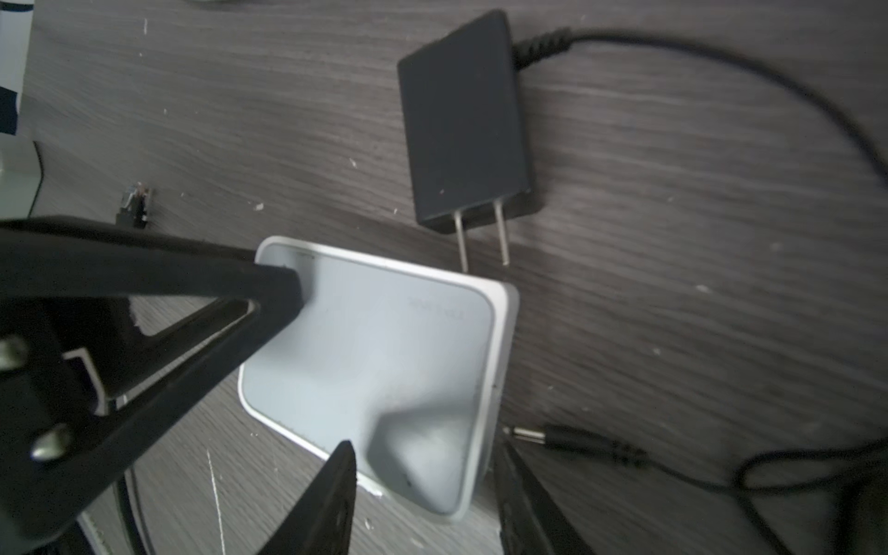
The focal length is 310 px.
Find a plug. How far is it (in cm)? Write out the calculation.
Location: (460, 102)
Edges: (408, 154), (526, 133)
Apparent span = sqrt((526 - 408)^2 + (154 - 133)^2) = 120 px
Real span ≈ 3.4 cm
Depth = focal length * real span / apparent span = 310 * 3.4 / 120 = 8.8 cm
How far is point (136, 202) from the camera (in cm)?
20.9
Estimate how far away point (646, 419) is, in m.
0.09
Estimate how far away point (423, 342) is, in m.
0.09
